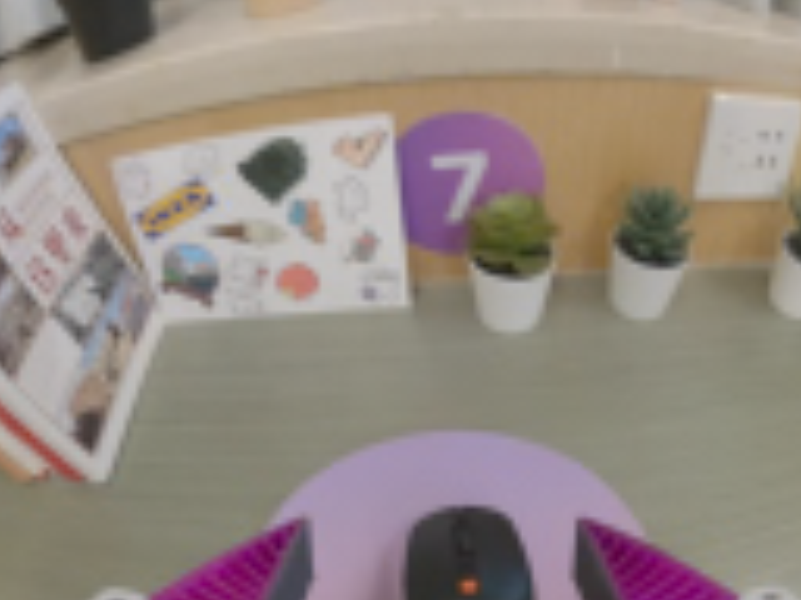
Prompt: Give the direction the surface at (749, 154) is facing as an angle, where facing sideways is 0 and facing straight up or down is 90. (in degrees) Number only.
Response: 1

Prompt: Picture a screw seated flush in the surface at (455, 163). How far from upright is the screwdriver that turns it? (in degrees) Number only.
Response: 88

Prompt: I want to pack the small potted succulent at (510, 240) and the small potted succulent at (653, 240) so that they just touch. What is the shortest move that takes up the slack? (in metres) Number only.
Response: 0.04

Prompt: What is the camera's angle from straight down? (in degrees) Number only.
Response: 47

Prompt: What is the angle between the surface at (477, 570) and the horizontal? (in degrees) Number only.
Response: 17

